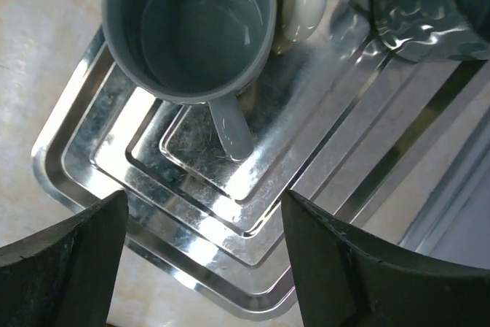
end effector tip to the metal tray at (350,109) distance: 159 mm.
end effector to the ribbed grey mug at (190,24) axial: 150 mm.
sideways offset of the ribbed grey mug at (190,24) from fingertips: Left by 13 mm.
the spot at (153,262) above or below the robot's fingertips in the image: Below.
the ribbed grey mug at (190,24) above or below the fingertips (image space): Above.
